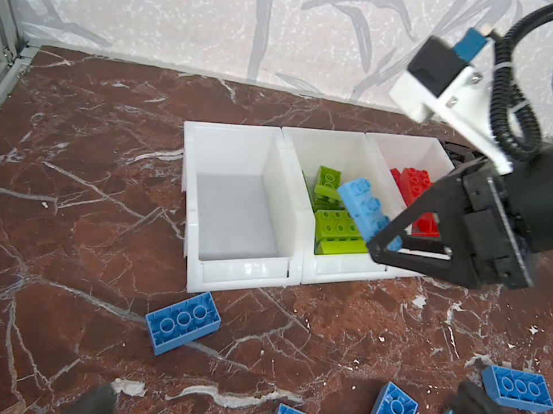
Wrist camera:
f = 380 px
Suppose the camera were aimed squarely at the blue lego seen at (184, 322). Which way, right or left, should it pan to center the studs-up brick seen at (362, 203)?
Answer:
Right.
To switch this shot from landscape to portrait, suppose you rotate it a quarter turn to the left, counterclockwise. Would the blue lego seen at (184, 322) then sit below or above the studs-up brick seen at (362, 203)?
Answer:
Below.
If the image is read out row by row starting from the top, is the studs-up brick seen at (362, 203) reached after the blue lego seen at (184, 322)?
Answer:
No.
